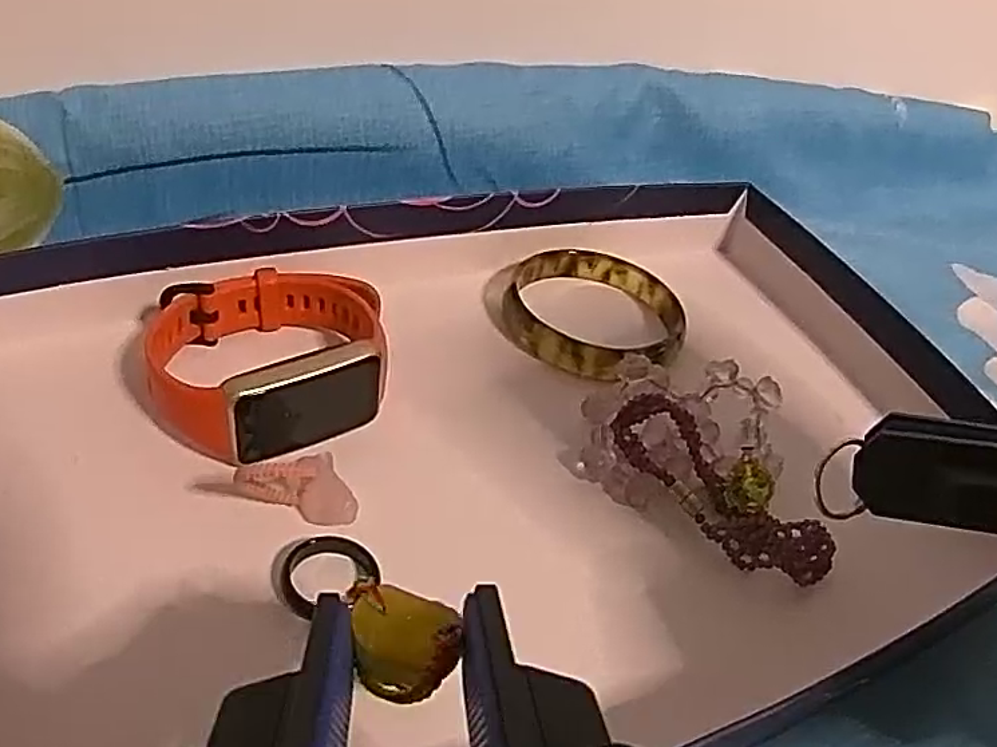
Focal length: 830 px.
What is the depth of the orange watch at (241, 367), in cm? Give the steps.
Real size ≈ 6.1 cm
Edge pixels: (147, 380), (386, 349)
Size in the image = sqrt((386 - 147)^2 + (380 - 349)^2) = 241 px
Depth = focal length * real size / size in the image = 830 * 6.1 / 241 = 21.0 cm
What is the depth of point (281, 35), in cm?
29.8
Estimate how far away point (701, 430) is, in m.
0.22
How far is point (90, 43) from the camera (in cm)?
27.4
